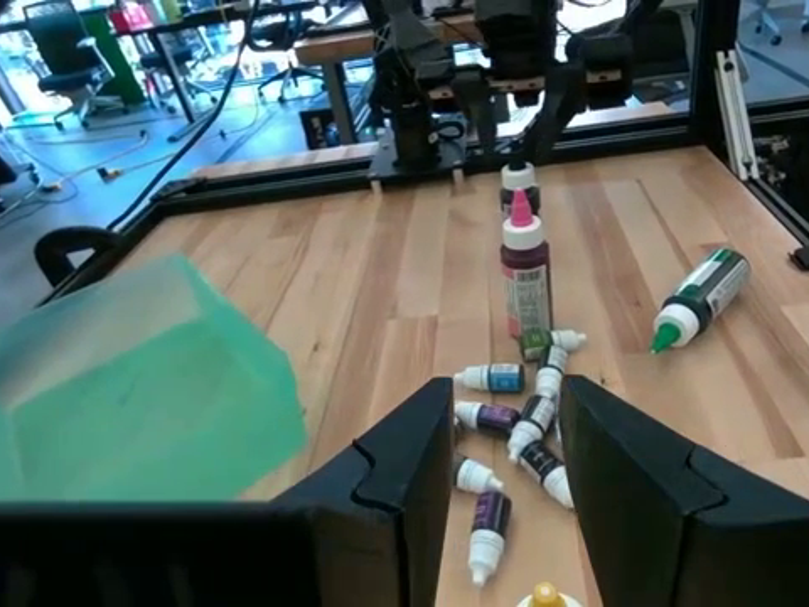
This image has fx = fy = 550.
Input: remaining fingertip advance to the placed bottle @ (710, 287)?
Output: 27.5 cm
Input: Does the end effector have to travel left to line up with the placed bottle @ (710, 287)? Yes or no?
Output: No
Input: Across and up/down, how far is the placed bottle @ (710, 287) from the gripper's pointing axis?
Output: Right by 16.8 cm, then down by 6.3 cm
